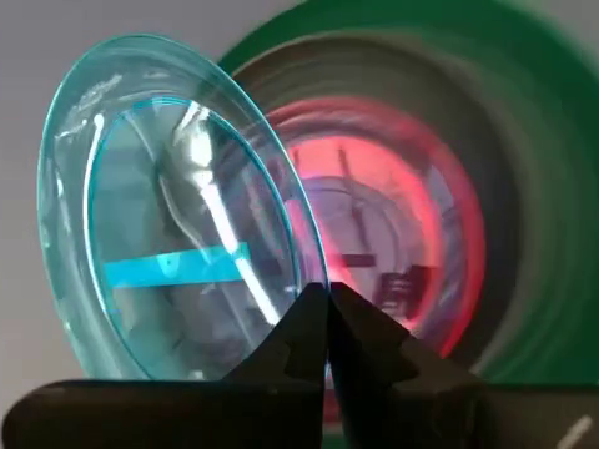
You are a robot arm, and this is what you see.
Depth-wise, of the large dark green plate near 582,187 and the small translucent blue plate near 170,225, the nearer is the small translucent blue plate.
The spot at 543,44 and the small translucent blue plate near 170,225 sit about 7 in from each other.
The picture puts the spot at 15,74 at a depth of 15 in.
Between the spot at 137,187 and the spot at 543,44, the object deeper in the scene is the spot at 543,44.
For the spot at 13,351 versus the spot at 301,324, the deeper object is the spot at 13,351.
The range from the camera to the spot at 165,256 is 6 in.
